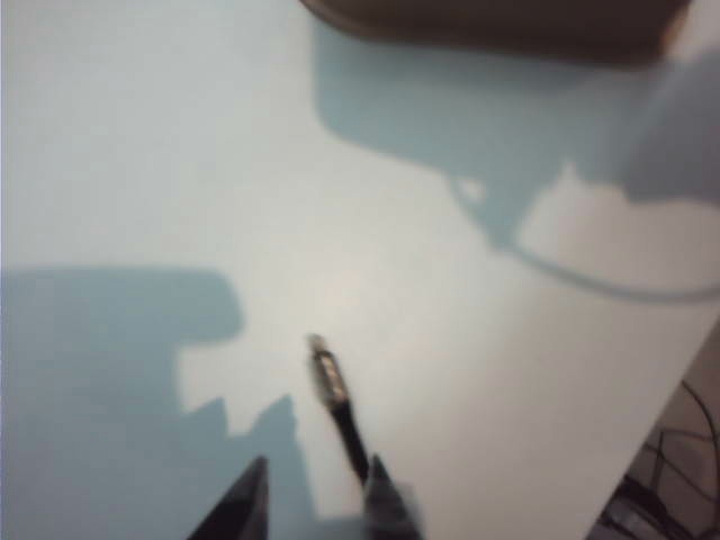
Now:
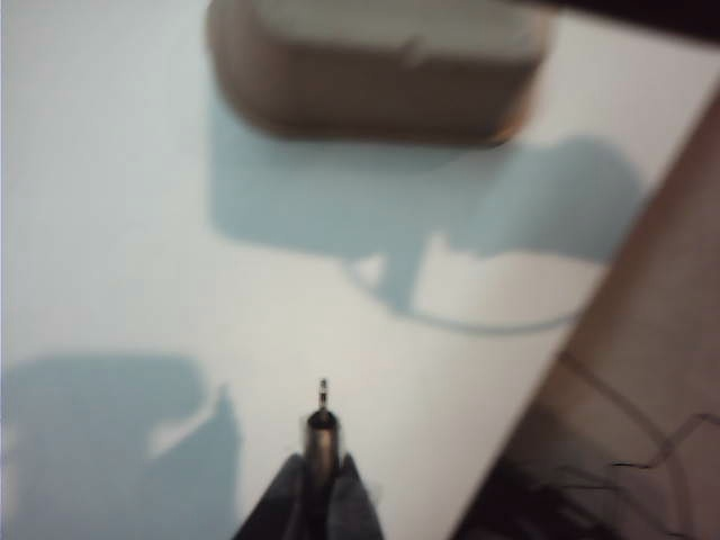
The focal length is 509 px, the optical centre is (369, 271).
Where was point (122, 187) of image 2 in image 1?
[169, 79]
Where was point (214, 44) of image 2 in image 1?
out of view
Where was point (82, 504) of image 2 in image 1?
[114, 510]
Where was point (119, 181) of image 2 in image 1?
[166, 71]
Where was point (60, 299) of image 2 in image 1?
[85, 234]
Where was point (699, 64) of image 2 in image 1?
out of view
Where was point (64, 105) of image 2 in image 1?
out of view
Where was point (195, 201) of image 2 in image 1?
[268, 107]
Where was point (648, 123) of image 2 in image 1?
out of view
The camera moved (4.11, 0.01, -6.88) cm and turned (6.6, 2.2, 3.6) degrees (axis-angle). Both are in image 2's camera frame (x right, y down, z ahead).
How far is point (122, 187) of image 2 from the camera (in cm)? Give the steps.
In image 1: (169, 79)
Lens distortion: small
Without the rotation = (169, 79) rotated by (-6.6, -2.2, -3.6) degrees = (144, 154)
Parallax in y = 154 − 187 = -33 px
Pixels from centre = 154 − 271 = -117 px
Depth = (focal length × move down − pixels from centre × move ahead) / parallax = (509 × 0.01 − (-117) × (-6.88)) / (-33) = (5.09 − 804.96) / (-33) = -799.87 / (-33) = 24.2 cm
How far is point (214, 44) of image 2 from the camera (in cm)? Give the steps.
In image 1: out of view, so can't triangulate
Estimated depth ≈ 25.9 cm
